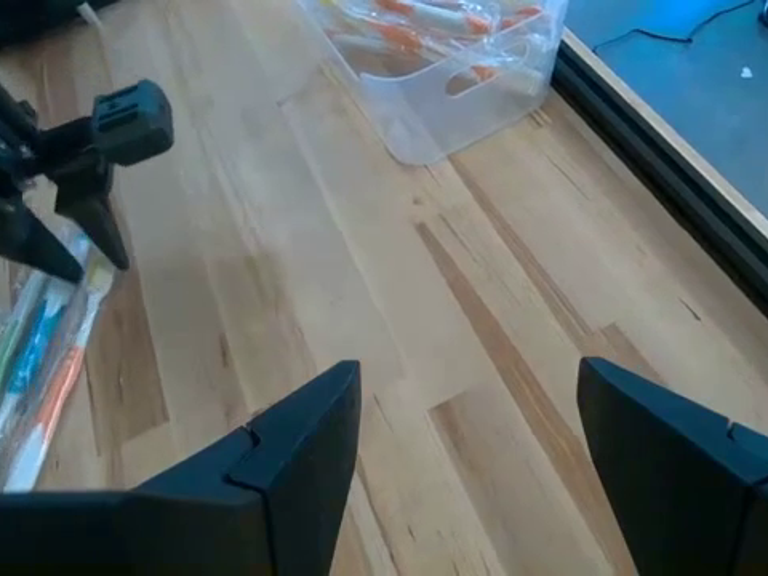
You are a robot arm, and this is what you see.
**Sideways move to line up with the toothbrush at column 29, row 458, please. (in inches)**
9 left

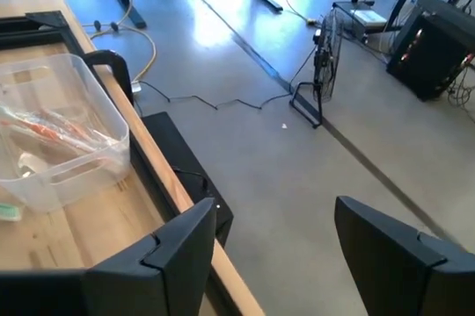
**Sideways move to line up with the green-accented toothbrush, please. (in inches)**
11 left

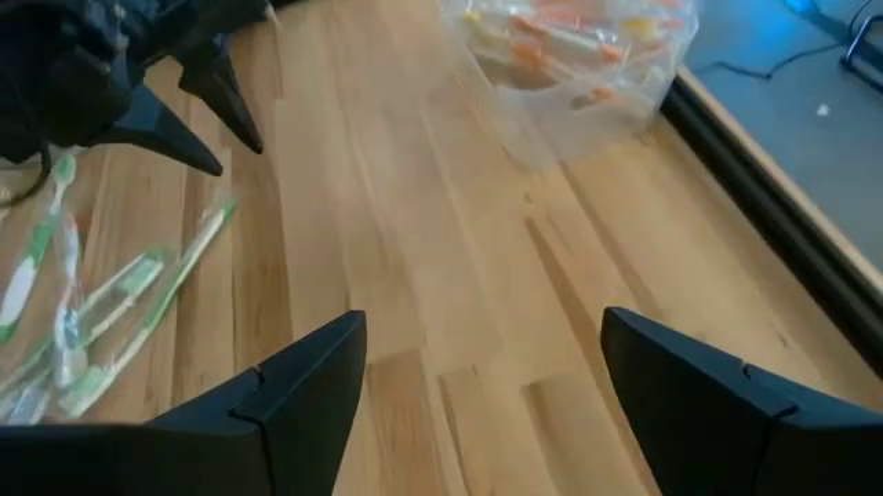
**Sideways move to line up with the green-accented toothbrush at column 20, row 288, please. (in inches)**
14 left

